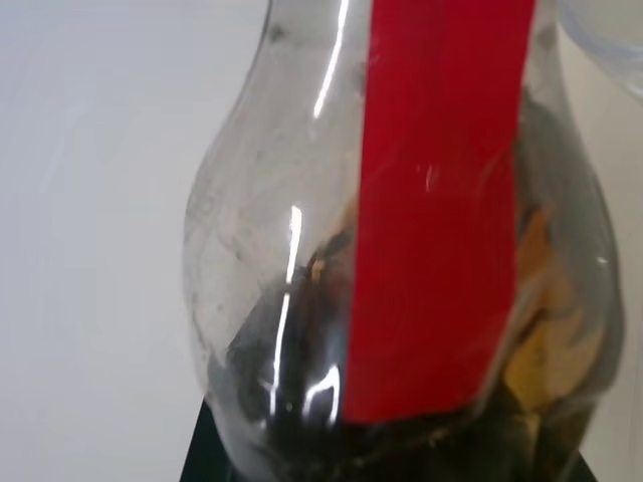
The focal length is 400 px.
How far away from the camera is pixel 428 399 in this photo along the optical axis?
0.240ft

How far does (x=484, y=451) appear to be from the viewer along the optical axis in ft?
0.204

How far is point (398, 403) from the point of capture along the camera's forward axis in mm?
74

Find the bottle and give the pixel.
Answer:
(401,251)
